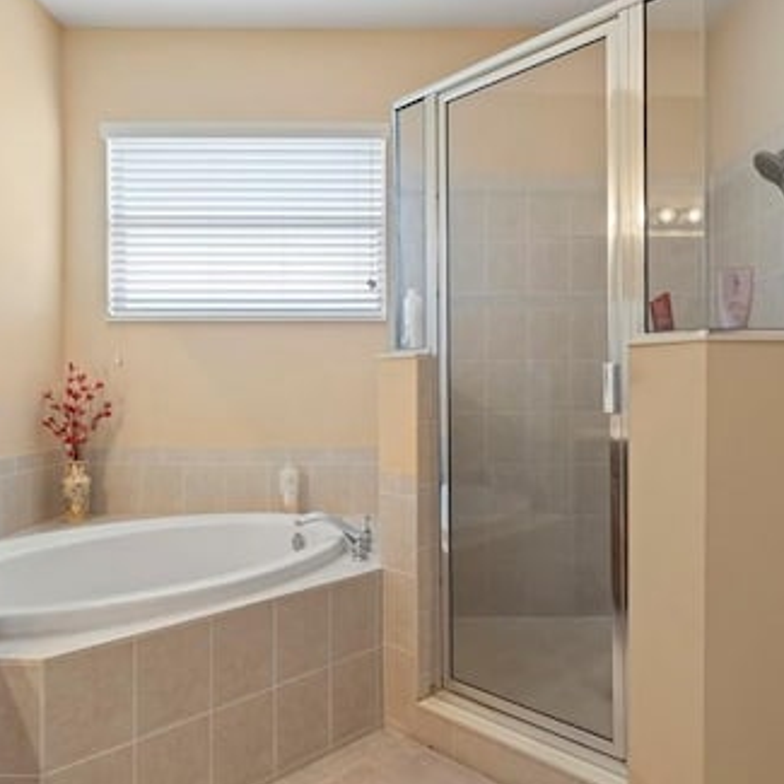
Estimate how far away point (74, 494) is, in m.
2.840
